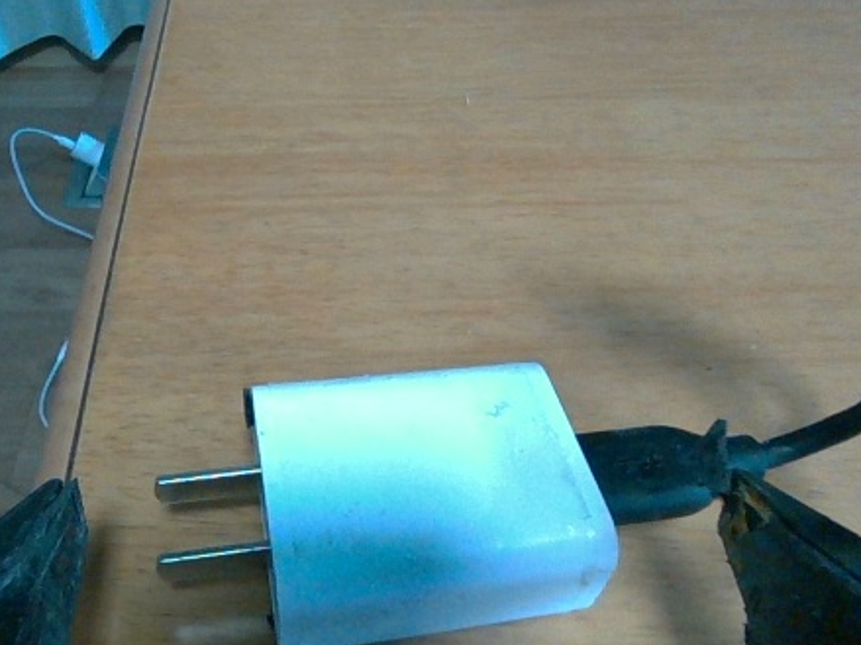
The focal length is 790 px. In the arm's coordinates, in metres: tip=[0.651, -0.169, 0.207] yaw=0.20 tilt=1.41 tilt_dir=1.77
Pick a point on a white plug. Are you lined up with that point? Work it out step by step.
White plug: at (436, 504)
Spot straight below the gripper: (390, 525)
Offset right in the picture: about 0.006 m
Offset up in the picture: about 0.004 m
Picture right, in the arm's axes = (cos(yaw), sin(yaw)) = (cos(0.20), sin(0.20)) = (0.980, 0.199)
Picture up, in the arm's axes = (-sin(yaw), cos(yaw)) = (-0.199, 0.980)
Move = offset right * picture right + offset up * picture up = 0.006 * (0.980, 0.199) + 0.004 * (-0.199, 0.980) = (0.005, 0.005) m
New position = tip + move = (0.651, -0.169) + (0.005, 0.005) = (0.656, -0.164) m
Length of the move = sqrt(0.005^2 + 0.005^2) = 0.007 m
Lined up (within 0.02 m)? 0.007 < 0.02, so yes
